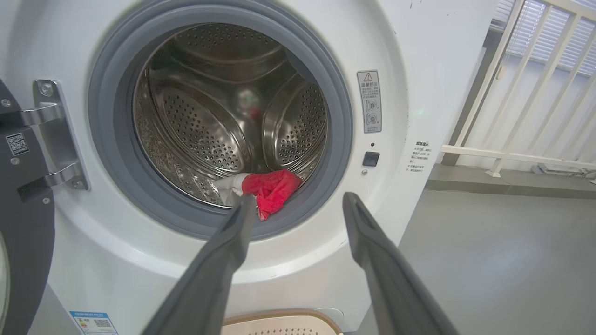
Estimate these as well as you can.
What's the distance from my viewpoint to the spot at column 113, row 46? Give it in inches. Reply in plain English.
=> It's roughly 9.1 inches from the lens.
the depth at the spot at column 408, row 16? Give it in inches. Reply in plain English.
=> It's about 9.5 inches away.
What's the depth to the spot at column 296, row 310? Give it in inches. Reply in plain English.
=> I'd estimate 17.1 inches.
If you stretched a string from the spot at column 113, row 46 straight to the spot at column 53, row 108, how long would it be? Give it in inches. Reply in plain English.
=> 3.9 inches
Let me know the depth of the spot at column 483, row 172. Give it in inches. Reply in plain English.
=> Approximately 56.3 inches.
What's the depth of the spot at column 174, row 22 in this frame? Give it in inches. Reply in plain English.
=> The depth is 9.0 inches.
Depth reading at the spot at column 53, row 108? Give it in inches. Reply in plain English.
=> Roughly 9.4 inches from the viewpoint.
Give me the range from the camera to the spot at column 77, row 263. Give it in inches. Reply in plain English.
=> It's about 12.9 inches away.
